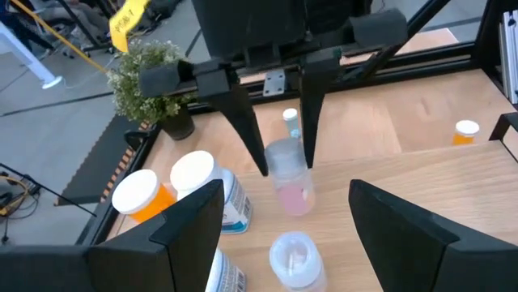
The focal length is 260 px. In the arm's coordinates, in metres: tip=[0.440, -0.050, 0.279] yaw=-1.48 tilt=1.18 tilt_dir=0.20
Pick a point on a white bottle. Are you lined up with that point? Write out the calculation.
White bottle: at (295, 259)
Going straight down, the gripper lands at: (309, 270)
Error right in the image ~ -0.008 m
Error up in the image ~ 0.005 m
Image right, in the arm's axes = (cos(yaw), sin(yaw)) = (cos(-1.48), sin(-1.48)) = (0.091, -0.996)
Image up, in the arm's axes = (-sin(yaw), cos(yaw)) = (0.996, 0.091)
Move = error right * image right + error up * image up = -0.008 * (0.091, -0.996) + 0.005 * (0.996, 0.091) = (0.004, 0.008) m
New position = tip + move = (0.440, -0.050) + (0.004, 0.008) = (0.444, -0.042) m
Length of the move = sqrt(0.004**2 + 0.008**2) = 0.009 m
Lined up (within 0.02 m)? 0.009 < 0.02, so yes
